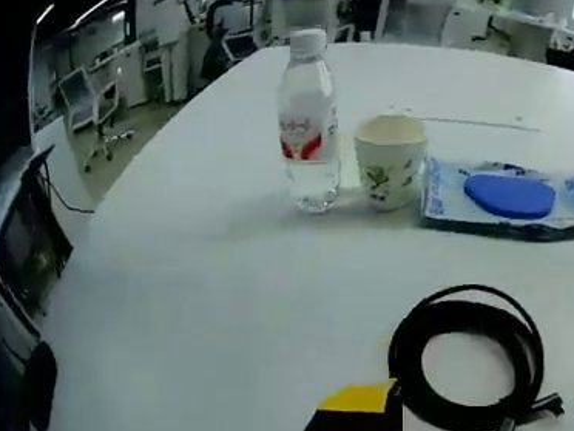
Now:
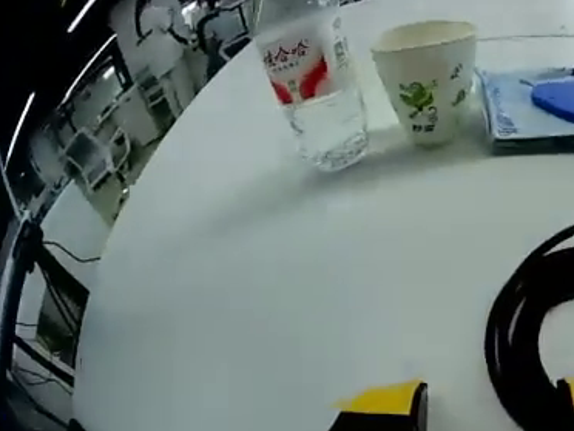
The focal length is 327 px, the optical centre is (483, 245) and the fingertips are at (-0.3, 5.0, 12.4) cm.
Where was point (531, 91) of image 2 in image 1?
[465, 180]
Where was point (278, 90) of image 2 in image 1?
[284, 146]
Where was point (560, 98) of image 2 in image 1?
[485, 190]
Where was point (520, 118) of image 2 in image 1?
[449, 202]
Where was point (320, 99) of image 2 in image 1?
[311, 161]
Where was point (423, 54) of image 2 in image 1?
[387, 149]
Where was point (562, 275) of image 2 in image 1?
[439, 318]
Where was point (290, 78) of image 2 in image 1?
[295, 141]
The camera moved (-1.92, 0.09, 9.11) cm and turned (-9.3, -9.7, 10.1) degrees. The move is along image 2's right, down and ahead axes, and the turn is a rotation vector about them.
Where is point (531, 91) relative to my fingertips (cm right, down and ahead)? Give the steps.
In image 1: (465, 180)
Lens distortion: too large to triangulate
Depth by eye ≈ 26.1 cm
Right of the camera ≈ 4.2 cm
Down from the camera ≈ -13.4 cm
From the fingertips = (right, down, depth) - fingertips = (4.2, -13.4, 26.1) - (-0.3, 5.0, 12.4) = (4.5, -18.4, 13.7) cm
Between the fingers? no
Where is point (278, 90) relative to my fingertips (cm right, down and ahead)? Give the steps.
In image 1: (284, 146)
Lens distortion: large, but it has little effect on this depth
With the camera's turn undone = (284, 146) rotated by (9.3, 9.7, -10.1) degrees = (327, 128)
Disparity in x = 327 - 278 = 49 px
Pixels from centre = 327 - 483 = -156 px
Depth = (focal length × move right - pixels from centre × move ahead) / disparity = (327 × (-1.92) - (-156) × 9.11) / 49 = (-627.84 - (-1421.16)) / 49 = 793.32 / 49 = 16.2 cm
Right of the camera ≈ -13.2 cm
Down from the camera ≈ -10.0 cm
From the fingertips = (right, down, depth) - fingertips = (-13.2, -10.0, 16.2) - (-0.3, 5.0, 12.4) = (-12.9, -15.0, 3.8) cm
Between the fingers? no
